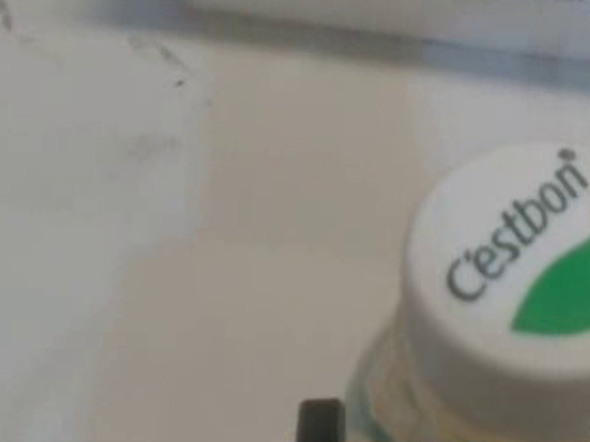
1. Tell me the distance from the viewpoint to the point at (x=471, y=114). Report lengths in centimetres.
40.4 cm.
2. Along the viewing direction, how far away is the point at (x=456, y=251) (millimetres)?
138 mm.
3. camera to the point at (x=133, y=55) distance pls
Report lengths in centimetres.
42.3 cm.
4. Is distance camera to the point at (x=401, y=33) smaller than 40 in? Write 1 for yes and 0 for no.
1
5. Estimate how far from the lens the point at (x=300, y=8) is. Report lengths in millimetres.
419 mm.
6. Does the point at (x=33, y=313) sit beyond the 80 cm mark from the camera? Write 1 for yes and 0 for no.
0
